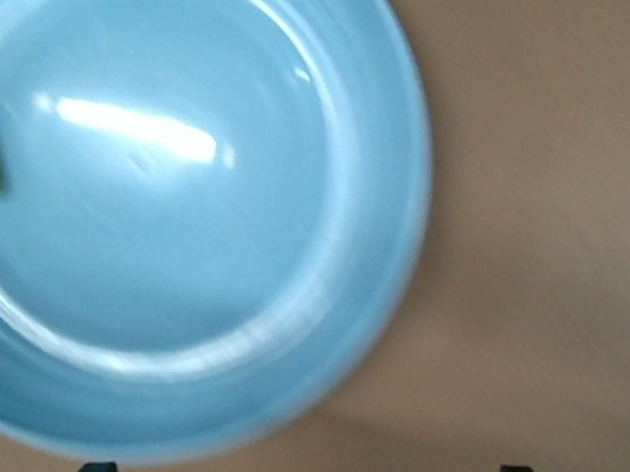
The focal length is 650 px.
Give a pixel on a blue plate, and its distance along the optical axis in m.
[143, 235], 0.235 m

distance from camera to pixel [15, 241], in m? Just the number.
0.238

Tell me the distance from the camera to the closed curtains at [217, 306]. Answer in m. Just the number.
Closed curtains not visible.

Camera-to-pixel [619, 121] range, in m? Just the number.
0.225

